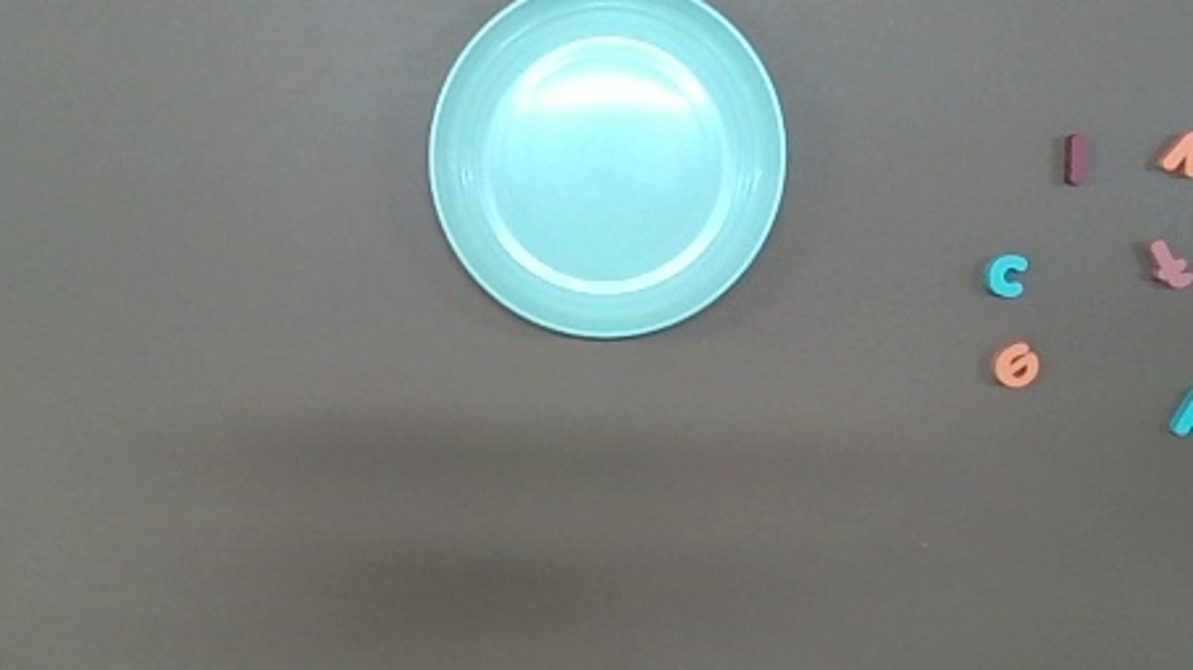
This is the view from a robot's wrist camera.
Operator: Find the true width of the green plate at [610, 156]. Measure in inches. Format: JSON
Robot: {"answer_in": 7.7}
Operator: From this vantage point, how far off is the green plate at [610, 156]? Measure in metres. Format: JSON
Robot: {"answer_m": 0.578}
